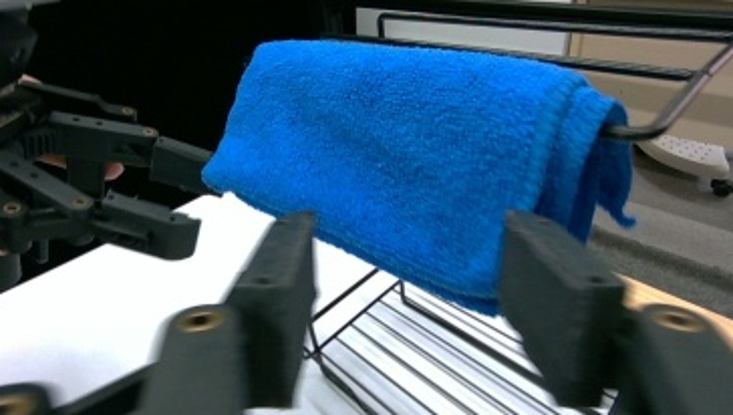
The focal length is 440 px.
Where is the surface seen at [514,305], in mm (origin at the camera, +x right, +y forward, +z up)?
(33, 98, -22)

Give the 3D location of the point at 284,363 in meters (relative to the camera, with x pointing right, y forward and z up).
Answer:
(-0.014, 0.073, -0.026)

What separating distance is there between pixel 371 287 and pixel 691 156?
155.1 cm

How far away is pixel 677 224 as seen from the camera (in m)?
1.373

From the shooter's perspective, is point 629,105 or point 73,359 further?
point 629,105

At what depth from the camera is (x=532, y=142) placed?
5.20 inches

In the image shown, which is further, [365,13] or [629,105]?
[365,13]

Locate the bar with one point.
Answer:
(649, 67)

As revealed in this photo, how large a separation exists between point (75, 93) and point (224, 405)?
10.03 inches

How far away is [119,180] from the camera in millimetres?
1464

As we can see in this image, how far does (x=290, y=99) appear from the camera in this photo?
0.189 m

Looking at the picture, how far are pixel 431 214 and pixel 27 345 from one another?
0.475 m

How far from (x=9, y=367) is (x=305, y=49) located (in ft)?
1.445

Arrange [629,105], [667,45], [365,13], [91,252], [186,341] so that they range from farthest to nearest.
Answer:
[365,13] > [629,105] > [667,45] > [91,252] > [186,341]

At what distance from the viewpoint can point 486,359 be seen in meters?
0.364

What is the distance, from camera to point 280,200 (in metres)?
0.186

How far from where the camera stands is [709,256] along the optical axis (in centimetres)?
124.8

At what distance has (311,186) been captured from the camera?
0.586ft
